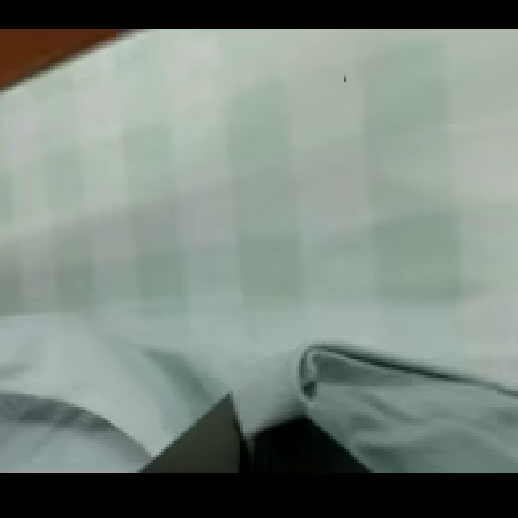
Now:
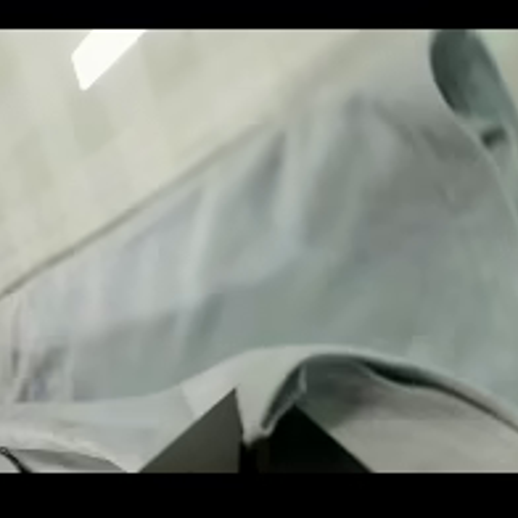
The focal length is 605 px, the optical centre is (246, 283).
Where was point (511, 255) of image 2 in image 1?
out of view
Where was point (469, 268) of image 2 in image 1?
out of view
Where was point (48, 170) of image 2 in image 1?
[90, 294]
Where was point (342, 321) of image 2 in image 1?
out of view
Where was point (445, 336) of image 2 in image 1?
out of view
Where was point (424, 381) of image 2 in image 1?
out of view
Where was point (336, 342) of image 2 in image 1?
out of view
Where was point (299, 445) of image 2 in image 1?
on the gripper
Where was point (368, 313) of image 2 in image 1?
out of view
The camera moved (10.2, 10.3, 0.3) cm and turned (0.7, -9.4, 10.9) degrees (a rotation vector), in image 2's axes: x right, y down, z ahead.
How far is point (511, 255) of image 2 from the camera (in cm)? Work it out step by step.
Match in image 1: out of view, so can't triangulate
Estimated depth ~ 22.0 cm
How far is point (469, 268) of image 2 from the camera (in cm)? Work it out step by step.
Match in image 1: out of view, so can't triangulate
Estimated depth ~ 23.3 cm
